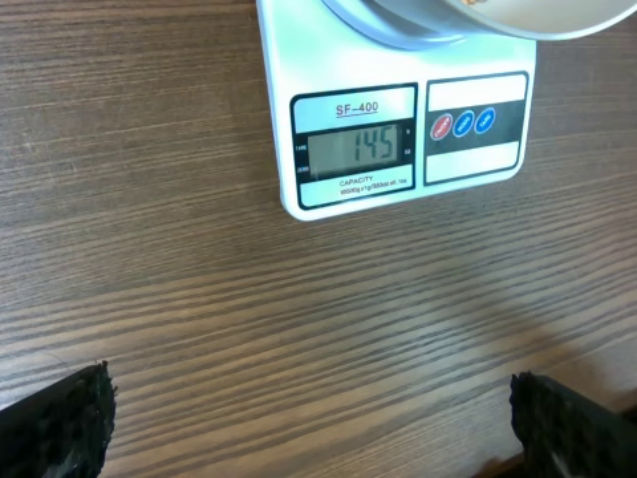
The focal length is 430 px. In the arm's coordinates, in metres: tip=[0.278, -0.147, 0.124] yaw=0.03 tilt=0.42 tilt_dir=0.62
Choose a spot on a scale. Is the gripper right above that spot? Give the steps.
Scale: pixel (400, 98)
Spot straight below the gripper: (226, 246)
Error right in the picture ~ 0.085 m
Error up in the picture ~ 0.074 m
Picture right, in the arm's axes = (cos(yaw), sin(yaw)) = (cos(0.03), sin(0.03)) = (1.000, 0.030)
Picture up, in the arm's axes = (-sin(yaw), cos(yaw)) = (-0.030, 1.000)
Move = error right * picture right + error up * picture up = 0.085 * (1.000, 0.030) + 0.074 * (-0.030, 1.000) = (0.083, 0.077) m
Goal = tip + move = (0.278, -0.147) + (0.083, 0.077) = (0.361, -0.070) m
Length of the move = sqrt(0.083**2 + 0.077**2) = 0.113 m
Lined up (within 0.02 m)? 0.113 >= 0.02, so no
